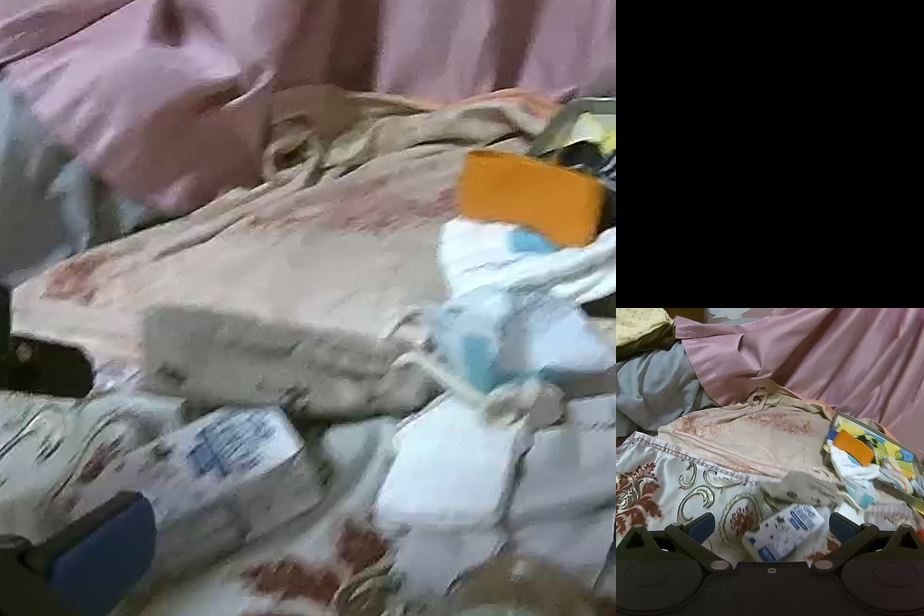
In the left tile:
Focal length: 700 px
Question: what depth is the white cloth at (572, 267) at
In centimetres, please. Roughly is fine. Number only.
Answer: 45

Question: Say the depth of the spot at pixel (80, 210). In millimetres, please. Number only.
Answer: 736

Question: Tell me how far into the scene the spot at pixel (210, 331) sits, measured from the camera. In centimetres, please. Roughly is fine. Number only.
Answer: 44

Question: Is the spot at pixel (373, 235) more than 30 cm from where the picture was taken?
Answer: yes

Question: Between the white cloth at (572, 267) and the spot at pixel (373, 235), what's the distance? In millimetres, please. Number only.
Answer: 268

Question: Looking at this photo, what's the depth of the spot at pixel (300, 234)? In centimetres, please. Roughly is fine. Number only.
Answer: 72

